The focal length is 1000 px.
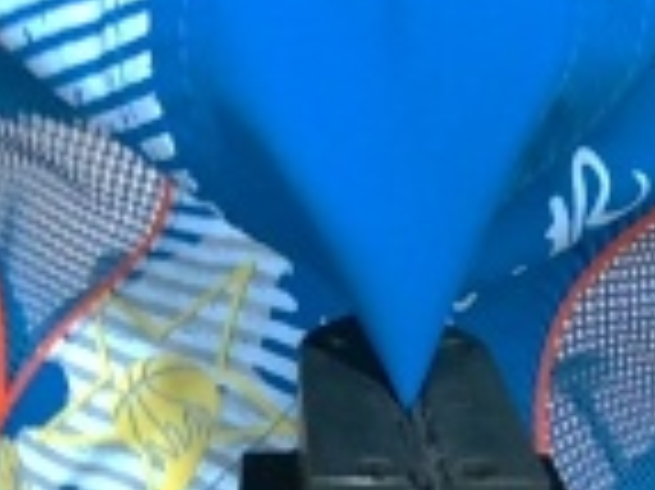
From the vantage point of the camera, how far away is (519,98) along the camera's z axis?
0.097 m

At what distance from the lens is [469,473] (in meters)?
0.079

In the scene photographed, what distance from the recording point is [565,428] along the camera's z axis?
12.5 centimetres

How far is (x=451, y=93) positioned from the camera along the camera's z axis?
3.85 inches

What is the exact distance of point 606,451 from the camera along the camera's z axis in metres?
0.128

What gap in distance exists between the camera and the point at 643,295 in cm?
12.1

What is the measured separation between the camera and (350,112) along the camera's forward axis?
0.097 metres

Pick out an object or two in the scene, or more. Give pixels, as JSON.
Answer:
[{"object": "cap", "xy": [295, 199]}]

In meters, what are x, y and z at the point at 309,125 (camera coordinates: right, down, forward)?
(-0.002, -0.011, 0.096)

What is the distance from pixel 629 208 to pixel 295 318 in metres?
0.039

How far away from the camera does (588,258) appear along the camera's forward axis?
118 millimetres

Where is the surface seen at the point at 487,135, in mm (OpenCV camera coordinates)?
(15, -10, 97)
